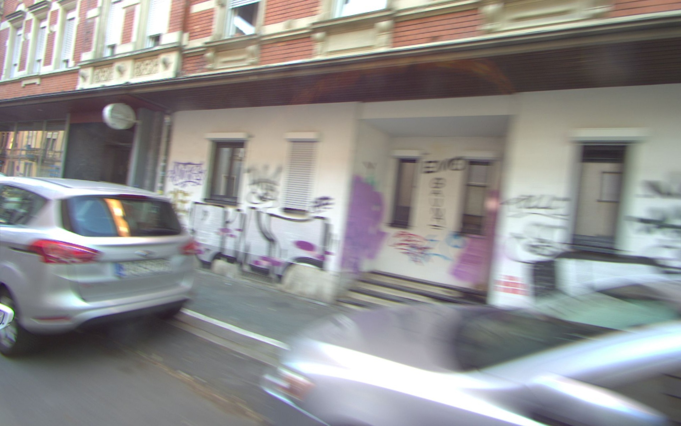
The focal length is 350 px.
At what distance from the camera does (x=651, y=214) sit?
4129 millimetres

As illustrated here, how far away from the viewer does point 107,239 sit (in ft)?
10.4

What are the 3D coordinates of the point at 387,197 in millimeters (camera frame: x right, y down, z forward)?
(895, -474, 6972)

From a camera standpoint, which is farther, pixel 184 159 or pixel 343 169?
pixel 184 159

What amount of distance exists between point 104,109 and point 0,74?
931 centimetres

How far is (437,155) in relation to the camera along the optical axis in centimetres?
650

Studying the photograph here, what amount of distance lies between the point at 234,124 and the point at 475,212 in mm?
5155

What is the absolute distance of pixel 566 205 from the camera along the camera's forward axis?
4.51m

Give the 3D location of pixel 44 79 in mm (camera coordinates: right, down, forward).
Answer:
(-10140, -4690, 11910)

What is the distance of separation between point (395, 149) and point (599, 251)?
12.5ft

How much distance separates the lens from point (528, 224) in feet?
15.5

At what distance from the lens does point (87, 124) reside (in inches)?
408

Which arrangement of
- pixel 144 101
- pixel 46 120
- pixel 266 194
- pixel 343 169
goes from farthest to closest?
pixel 46 120 > pixel 144 101 > pixel 266 194 > pixel 343 169

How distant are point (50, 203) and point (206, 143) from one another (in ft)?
16.3

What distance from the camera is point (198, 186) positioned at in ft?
25.7

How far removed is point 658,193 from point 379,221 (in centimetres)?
407

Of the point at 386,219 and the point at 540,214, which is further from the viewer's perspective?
the point at 386,219

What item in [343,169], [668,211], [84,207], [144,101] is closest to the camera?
[84,207]

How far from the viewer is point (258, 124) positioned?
712cm

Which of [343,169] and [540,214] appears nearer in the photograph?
[540,214]

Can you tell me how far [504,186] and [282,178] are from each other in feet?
12.8

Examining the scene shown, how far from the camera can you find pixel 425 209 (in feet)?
21.6

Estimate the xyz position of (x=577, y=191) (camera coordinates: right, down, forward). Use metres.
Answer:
(3.10, -0.39, 4.61)
